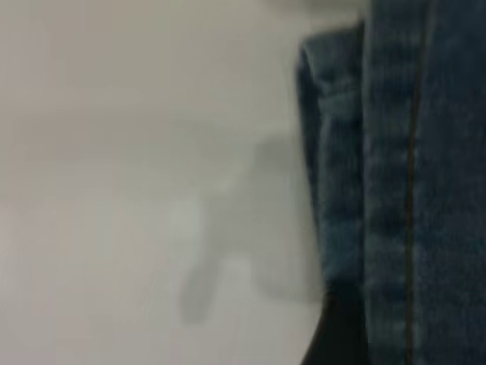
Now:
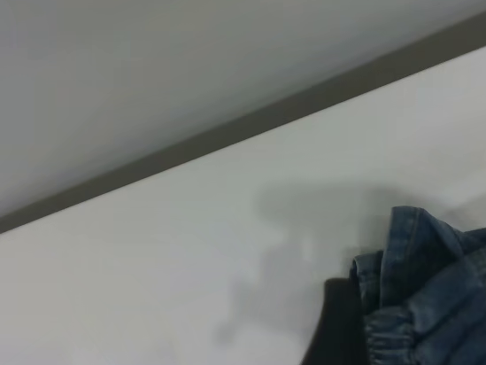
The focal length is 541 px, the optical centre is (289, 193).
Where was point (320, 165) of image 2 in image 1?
out of view
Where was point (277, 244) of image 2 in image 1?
out of view
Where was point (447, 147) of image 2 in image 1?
out of view
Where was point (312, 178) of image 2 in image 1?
out of view
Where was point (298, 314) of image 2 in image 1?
[193, 89]
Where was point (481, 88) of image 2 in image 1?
out of view
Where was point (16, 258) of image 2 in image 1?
out of view
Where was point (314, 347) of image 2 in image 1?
on the gripper
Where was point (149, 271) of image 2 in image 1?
out of view
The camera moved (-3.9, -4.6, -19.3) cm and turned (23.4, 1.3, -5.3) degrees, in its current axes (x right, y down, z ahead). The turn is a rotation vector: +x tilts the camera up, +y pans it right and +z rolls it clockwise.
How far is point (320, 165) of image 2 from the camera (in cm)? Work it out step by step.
Match in image 1: out of view, so can't triangulate
Depth by eye ≈ 38.2 cm
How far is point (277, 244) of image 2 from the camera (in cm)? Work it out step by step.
Match in image 1: out of view, so can't triangulate
Depth by eye ≈ 36.8 cm
